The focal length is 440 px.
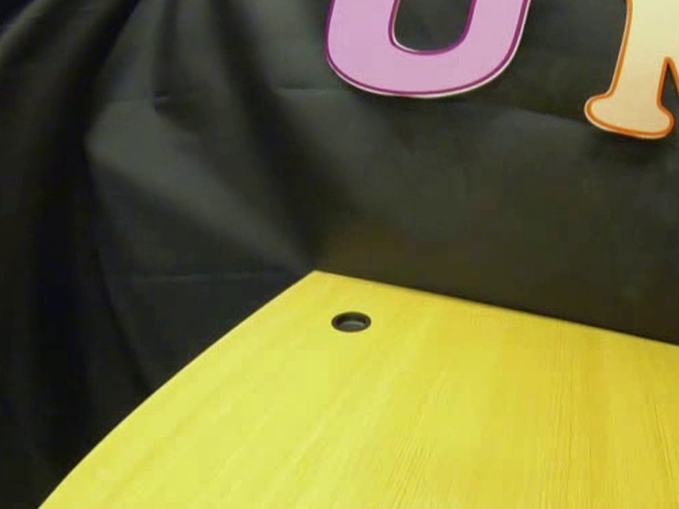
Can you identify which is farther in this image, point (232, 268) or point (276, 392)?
point (232, 268)

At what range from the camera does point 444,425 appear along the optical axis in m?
0.367

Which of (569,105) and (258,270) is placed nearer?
(569,105)

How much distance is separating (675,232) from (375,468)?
1.640 feet

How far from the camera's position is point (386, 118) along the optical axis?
0.578 meters

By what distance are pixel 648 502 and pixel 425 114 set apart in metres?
0.566

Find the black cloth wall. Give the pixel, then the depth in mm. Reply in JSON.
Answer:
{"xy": [475, 190], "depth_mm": 563}

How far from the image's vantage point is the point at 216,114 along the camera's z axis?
25.02 inches

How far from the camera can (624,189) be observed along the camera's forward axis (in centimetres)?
46.9

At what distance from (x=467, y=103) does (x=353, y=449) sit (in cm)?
47.5

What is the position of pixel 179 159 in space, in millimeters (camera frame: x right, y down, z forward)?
(-267, -181, 659)

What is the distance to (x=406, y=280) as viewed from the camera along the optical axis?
0.664 m

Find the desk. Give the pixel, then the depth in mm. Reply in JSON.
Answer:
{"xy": [448, 435], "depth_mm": 354}

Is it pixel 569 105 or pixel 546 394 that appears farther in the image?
pixel 569 105

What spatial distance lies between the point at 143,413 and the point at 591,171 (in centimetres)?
61.1

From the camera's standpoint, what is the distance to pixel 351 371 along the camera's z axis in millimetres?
462

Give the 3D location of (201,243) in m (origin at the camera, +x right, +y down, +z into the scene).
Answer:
(-0.230, -0.031, 0.700)

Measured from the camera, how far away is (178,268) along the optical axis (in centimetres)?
71.8

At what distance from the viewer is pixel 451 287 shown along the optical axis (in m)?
0.633
